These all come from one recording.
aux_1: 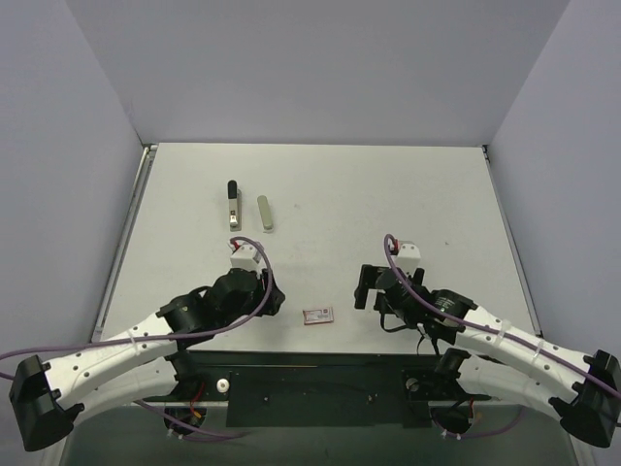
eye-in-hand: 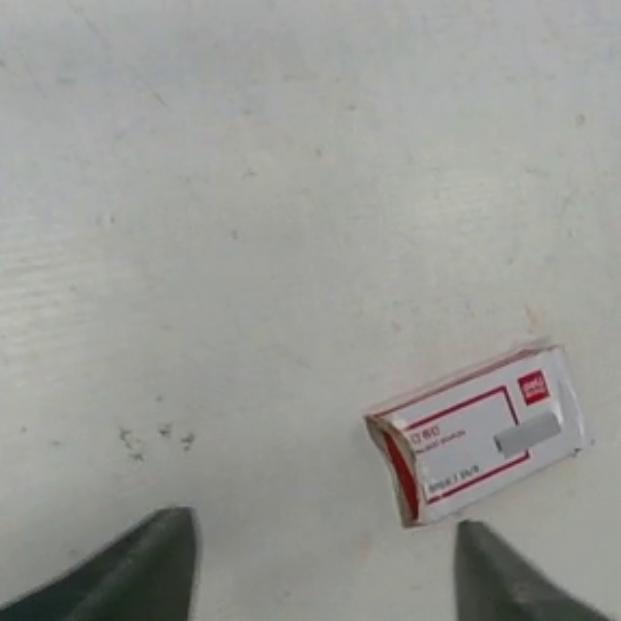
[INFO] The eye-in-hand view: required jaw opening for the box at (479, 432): 40mm
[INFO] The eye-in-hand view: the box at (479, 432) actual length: 70mm
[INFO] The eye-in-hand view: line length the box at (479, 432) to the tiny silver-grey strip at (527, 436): 18mm
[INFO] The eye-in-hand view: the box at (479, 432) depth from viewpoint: 282mm
